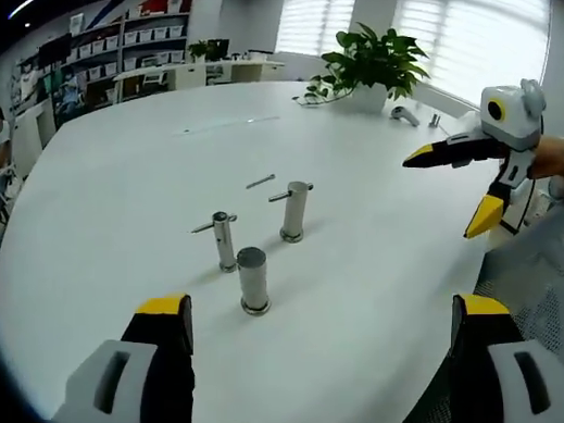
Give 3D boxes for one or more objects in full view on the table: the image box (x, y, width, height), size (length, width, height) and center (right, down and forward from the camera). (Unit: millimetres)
silver metal cylinder: [237, 247, 34, 68], [22, 18, 65], [-22, 56, 167] mm

